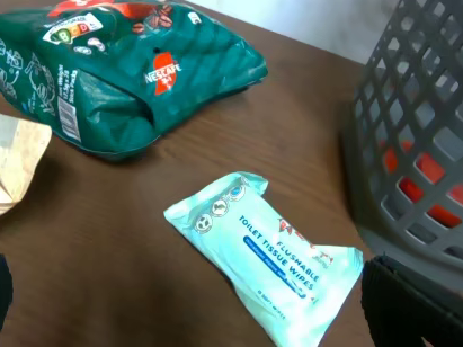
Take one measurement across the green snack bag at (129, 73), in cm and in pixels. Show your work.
Physical size ≈ 22.8 cm
Edges: (5, 96), (254, 50)
Size in the image = √((254 - 5)² + (96 - 50)²) = 253 px
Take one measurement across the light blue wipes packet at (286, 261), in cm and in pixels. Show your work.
Physical size ≈ 11.6 cm
Edges: (216, 180), (334, 316)
Size in the image = √((334 - 216)² + (316 - 180)²) = 180 px
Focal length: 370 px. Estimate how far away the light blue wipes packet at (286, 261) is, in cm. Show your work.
Distance = focal length × physical size / size in the image = 370 × 11.6 / 180 = 23.8 cm
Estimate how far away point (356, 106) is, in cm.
38.8
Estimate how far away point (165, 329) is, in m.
0.220
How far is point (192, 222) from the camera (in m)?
0.258
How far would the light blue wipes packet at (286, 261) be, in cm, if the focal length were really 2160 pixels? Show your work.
Distance = focal length × physical size / size in the image = 2160 × 11.6 / 180 = 139.2 cm
